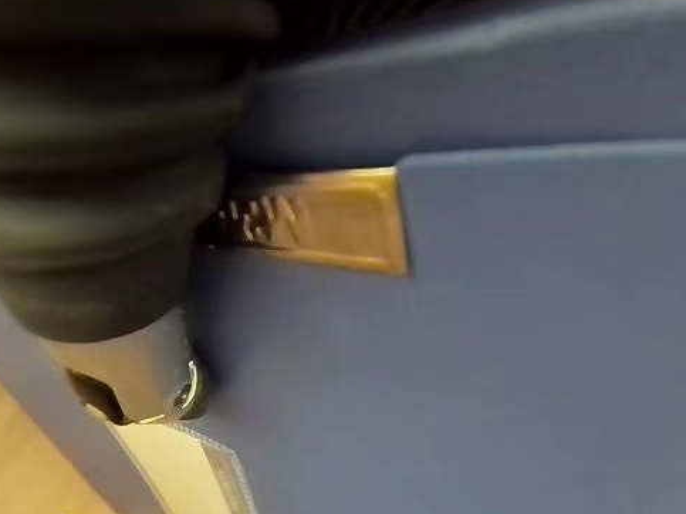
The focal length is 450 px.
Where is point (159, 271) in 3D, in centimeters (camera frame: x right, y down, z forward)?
(-2.9, 0.2, 6.7)

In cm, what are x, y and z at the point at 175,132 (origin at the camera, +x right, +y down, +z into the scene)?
(-2.4, -1.8, 6.3)

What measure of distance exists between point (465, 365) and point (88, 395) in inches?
3.26

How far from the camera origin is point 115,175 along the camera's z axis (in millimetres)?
66

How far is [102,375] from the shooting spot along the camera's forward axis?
0.294 feet

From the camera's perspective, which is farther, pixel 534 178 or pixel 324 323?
pixel 324 323

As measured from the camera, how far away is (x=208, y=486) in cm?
14.1

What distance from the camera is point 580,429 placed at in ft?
0.181

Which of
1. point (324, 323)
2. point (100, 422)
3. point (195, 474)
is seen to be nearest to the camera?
point (324, 323)

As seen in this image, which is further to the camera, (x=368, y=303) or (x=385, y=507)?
(x=385, y=507)

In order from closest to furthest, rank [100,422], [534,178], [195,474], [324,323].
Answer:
[534,178] < [324,323] < [100,422] < [195,474]

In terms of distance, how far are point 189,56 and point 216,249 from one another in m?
0.028

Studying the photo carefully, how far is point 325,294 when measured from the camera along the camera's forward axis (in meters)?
0.065

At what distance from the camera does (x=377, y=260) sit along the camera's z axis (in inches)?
2.21

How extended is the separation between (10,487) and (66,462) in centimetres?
2.0

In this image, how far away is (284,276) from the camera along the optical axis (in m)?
0.067

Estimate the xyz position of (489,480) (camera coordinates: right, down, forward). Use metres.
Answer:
(0.021, 0.032, 0.067)

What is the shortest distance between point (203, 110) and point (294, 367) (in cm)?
5.1

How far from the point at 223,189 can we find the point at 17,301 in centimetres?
3.4

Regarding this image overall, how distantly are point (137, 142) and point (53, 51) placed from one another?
0.014 m

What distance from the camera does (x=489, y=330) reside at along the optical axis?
0.061 m

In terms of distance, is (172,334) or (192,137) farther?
(172,334)

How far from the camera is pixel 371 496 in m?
0.102
